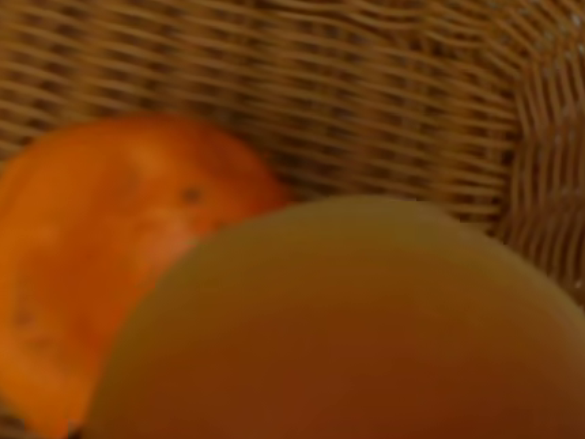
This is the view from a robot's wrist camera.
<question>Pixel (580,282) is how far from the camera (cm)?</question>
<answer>20.9 centimeters</answer>
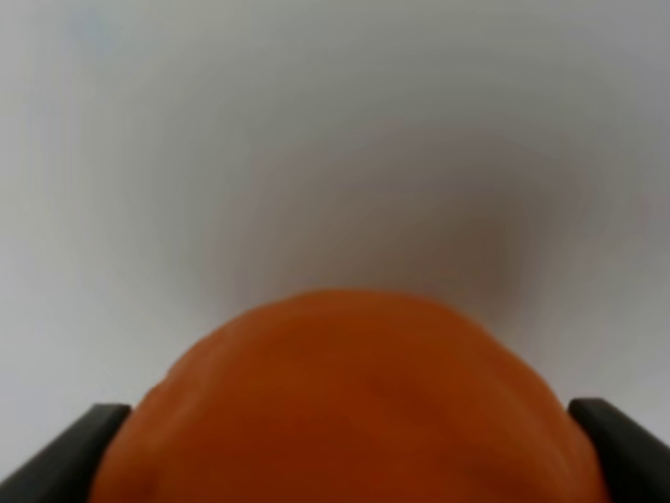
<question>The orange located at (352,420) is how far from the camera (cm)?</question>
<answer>9.4 centimeters</answer>
